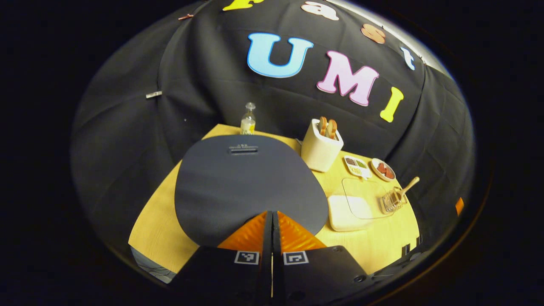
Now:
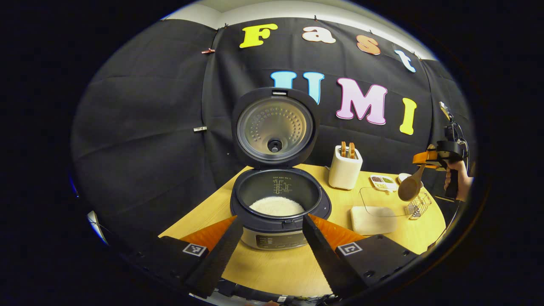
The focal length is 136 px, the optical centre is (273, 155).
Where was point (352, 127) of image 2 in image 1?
[332, 101]
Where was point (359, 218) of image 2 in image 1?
[335, 209]
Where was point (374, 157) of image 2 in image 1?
[348, 135]
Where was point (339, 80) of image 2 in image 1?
[329, 52]
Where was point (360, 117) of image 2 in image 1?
[343, 93]
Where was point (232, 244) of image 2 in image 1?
on the gripper
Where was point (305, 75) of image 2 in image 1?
[291, 40]
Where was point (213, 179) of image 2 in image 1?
[169, 151]
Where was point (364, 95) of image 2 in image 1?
[353, 73]
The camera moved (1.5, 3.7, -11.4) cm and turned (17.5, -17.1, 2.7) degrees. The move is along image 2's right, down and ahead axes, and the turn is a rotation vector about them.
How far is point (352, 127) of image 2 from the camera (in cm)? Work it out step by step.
Same point in image 1: (332, 101)
Lens distortion: too large to triangulate
Estimated depth ≈ 70.9 cm
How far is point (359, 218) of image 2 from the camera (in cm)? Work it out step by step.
Same point in image 1: (335, 209)
Lens distortion: too large to triangulate
Estimated depth ≈ 32.3 cm
